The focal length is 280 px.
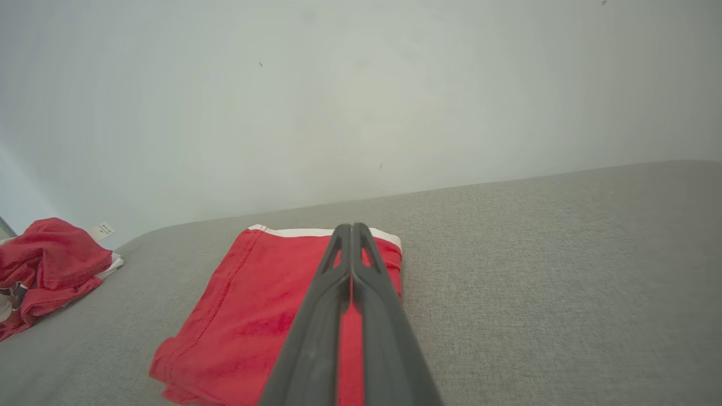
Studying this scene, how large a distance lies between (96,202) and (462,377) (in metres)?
1.097

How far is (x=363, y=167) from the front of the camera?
0.577 m

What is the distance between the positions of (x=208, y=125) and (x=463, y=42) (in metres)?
0.535

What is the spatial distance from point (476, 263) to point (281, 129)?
0.484 metres

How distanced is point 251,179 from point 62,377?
1.549 ft

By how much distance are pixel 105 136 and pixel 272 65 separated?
1.725 ft

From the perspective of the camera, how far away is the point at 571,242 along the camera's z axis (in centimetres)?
24.5

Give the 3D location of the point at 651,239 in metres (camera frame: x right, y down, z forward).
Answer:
(0.247, 0.014, 0.225)

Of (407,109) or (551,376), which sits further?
(407,109)

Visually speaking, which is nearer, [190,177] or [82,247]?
[82,247]

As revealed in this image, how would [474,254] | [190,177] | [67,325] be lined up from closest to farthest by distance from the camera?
1. [474,254]
2. [67,325]
3. [190,177]

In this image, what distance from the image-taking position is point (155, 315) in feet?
0.983

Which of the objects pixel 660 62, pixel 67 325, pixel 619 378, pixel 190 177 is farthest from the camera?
pixel 190 177

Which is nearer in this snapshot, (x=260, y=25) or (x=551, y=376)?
(x=551, y=376)

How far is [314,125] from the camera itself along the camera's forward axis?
0.556 metres

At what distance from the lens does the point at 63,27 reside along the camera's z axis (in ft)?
1.852

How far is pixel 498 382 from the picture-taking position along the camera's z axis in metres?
0.166

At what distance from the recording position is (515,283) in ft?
0.726

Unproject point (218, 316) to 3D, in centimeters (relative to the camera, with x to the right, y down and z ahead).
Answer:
(-11.2, 7.2, 21.2)

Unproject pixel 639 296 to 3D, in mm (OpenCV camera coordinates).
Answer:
(196, 52, 186)

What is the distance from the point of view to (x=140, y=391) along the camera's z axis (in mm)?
223

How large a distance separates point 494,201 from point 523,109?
9.45 inches

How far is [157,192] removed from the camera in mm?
736
